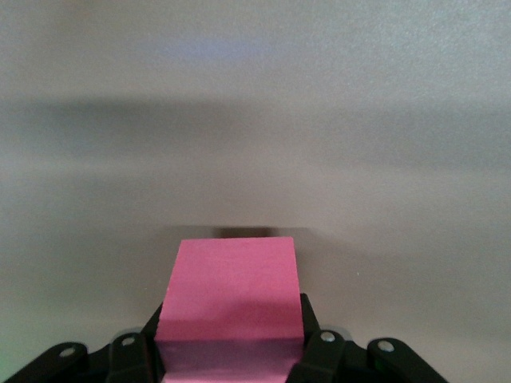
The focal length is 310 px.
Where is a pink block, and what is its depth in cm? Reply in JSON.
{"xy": [231, 327], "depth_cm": 11.4}
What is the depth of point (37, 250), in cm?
21.1
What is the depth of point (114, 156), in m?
0.181
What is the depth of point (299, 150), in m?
0.169
